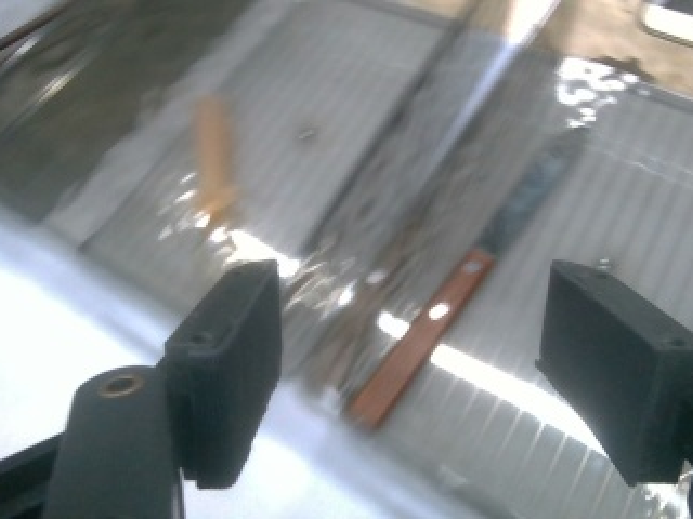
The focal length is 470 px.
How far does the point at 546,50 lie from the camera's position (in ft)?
0.774

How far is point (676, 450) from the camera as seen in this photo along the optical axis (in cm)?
6.8

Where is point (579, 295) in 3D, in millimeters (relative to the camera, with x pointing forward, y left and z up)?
(84, -43, -7)

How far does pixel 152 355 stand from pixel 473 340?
15.7 centimetres

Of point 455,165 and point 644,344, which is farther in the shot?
point 455,165

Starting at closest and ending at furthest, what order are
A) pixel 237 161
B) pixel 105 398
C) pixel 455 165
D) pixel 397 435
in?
pixel 105 398
pixel 455 165
pixel 397 435
pixel 237 161

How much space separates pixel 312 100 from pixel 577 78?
0.161 meters

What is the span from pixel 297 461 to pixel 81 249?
17.1cm

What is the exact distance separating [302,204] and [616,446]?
210mm

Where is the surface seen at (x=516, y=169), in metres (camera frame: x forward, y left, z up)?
(0.254, -0.094, 0.049)

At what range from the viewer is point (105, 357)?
0.242 metres

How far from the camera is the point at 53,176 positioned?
25.6 cm

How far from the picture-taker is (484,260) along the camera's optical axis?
0.755ft

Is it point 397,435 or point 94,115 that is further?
point 94,115

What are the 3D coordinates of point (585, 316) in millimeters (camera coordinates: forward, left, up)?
(83, -43, -10)

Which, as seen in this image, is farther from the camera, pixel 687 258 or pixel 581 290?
pixel 687 258

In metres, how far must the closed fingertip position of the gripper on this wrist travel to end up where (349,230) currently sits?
0.078

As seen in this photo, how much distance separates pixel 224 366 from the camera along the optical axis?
0.068 meters

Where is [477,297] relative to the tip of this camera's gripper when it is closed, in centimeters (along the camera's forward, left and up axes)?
(11.5, -5.0, -1.2)

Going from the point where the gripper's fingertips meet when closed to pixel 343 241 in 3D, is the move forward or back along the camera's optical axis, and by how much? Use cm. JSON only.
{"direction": "forward", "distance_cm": 7.2}

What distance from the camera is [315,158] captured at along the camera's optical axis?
0.276 metres

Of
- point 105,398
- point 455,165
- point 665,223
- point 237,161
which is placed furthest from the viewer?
point 237,161

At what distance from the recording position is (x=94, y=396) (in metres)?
0.066

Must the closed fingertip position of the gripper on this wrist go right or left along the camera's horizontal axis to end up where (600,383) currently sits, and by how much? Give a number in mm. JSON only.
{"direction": "right", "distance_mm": 29}

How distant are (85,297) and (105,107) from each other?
10.1 cm

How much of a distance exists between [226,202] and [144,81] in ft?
0.266

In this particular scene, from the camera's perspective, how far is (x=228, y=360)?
0.229ft
